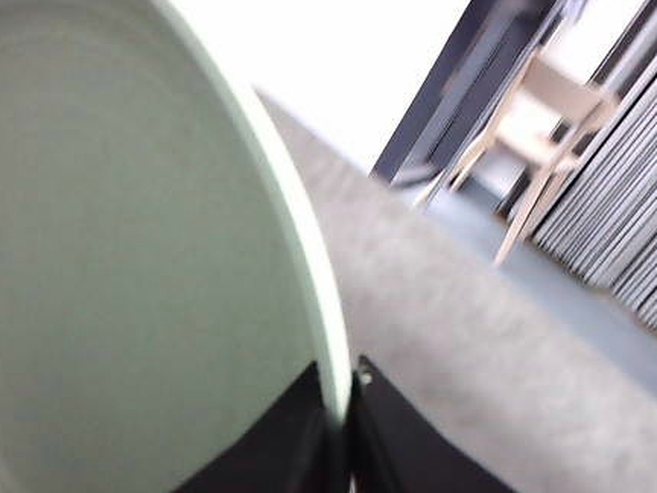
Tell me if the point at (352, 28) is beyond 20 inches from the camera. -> yes
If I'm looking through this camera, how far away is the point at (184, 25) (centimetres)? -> 10.4 centimetres
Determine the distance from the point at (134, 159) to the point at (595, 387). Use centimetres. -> 71.0 centimetres
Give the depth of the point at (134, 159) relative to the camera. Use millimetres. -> 151 millimetres
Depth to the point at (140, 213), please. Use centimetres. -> 15.5 centimetres
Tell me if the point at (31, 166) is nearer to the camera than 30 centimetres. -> yes
